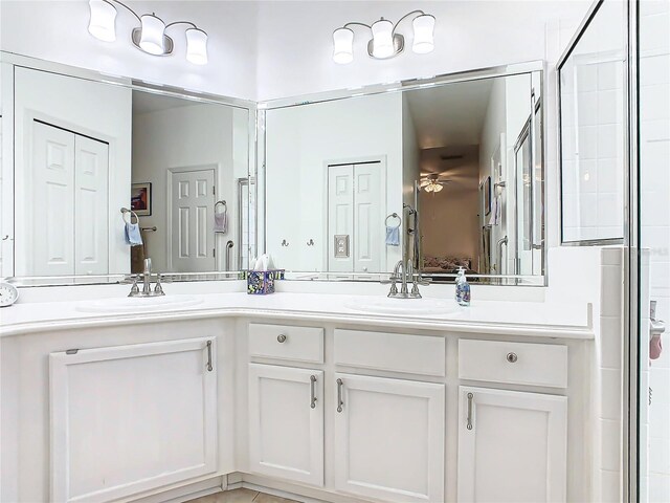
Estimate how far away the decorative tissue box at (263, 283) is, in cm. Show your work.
Opposite edges: (246, 280), (284, 279)
Real size: about 19.7 cm
Size in pixels = sqrt((284 - 246)^2 + (280 - 279)^2) = 38 px
Focal length: about 420 px
Depth = focal length * real size / size in pixels = 420 * 19.7 / 38 = 217.7 cm
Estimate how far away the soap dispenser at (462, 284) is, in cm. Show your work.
Opposite edges: (462, 267), (462, 305)
Real size: about 16.6 cm
Size in pixels = 305 - 267 = 38 px
Depth = focal length * real size / size in pixels = 420 * 16.6 / 38 = 183.5 cm
